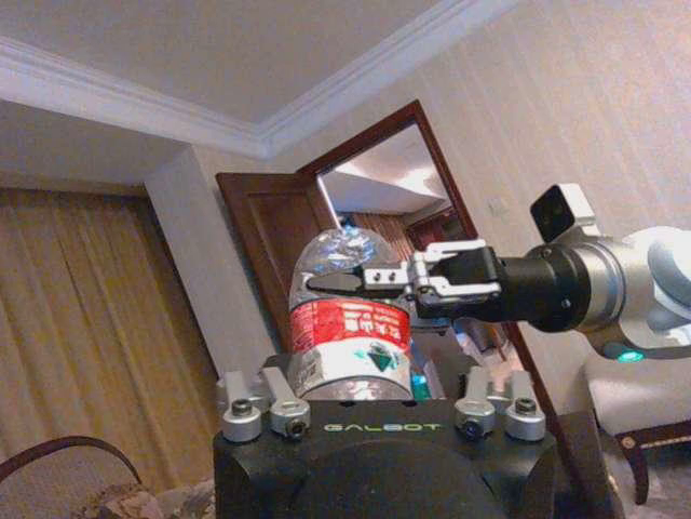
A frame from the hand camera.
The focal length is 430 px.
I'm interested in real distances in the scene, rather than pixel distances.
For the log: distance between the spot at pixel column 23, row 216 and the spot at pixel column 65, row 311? 54.3 centimetres
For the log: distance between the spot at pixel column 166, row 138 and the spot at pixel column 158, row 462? 168.1 centimetres
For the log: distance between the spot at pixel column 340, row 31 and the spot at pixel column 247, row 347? 169.9 centimetres
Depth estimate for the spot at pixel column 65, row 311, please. 215.5 centimetres
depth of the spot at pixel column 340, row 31 215.6 centimetres
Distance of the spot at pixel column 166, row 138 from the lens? 212.4 centimetres
